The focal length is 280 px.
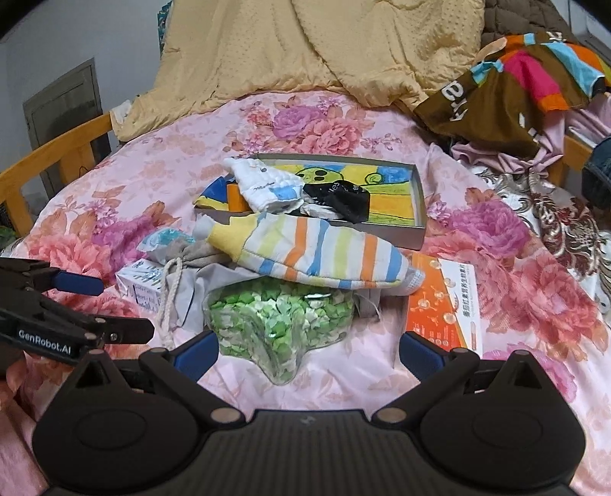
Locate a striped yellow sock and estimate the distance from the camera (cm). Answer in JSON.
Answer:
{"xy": [316, 248], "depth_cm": 23.9}

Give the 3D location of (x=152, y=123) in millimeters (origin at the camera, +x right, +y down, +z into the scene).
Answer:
(-434, -393, 629)

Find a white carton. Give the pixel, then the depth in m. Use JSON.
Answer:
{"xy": [141, 286], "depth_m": 0.277}

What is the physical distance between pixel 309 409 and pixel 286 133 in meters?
0.60

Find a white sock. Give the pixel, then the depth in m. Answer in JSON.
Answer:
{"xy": [264, 185], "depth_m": 0.367}

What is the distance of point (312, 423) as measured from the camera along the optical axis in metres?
0.05

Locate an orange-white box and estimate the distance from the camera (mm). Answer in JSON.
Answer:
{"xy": [443, 305], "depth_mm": 245}

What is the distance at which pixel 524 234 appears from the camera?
295 mm

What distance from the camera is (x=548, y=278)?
0.24 metres

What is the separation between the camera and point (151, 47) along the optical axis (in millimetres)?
887

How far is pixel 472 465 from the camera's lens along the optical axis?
0.116ft

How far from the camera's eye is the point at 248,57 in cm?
67.8

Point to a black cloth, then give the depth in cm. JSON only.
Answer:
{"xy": [343, 202], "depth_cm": 35.2}

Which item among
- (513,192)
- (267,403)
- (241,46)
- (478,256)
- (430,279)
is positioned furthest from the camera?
(241,46)

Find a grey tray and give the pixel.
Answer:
(418, 198)

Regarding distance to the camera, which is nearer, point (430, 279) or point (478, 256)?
point (430, 279)

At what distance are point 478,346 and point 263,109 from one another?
698 millimetres

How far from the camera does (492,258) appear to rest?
11.71 inches

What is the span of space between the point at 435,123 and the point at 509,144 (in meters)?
0.21

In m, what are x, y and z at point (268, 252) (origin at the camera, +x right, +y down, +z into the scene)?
(-0.033, -0.010, 0.229)

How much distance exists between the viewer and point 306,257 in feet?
0.77

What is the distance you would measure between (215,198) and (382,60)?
2.157 ft

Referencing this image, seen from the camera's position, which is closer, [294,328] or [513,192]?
[294,328]
